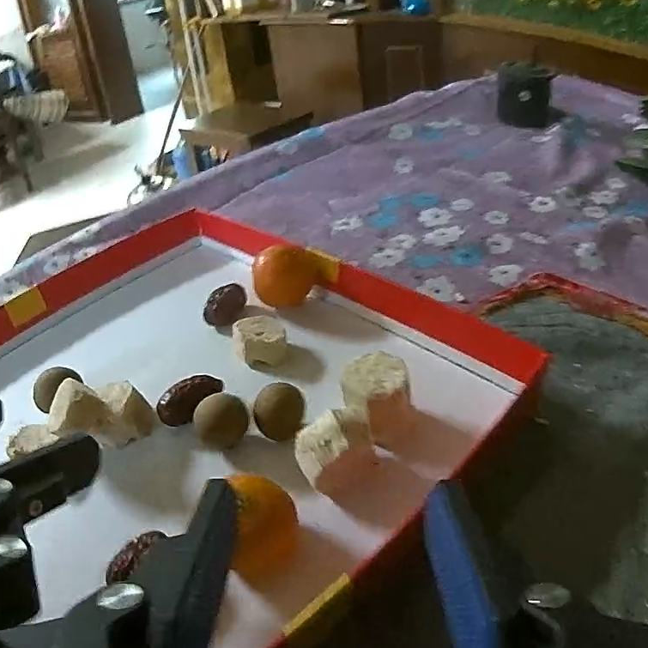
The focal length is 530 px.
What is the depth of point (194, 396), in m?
0.219
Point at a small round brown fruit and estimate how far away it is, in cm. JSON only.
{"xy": [221, 419], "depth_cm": 20.6}
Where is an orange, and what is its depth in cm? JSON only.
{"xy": [269, 523], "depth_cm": 15.8}
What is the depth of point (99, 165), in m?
2.655
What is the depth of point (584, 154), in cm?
42.4
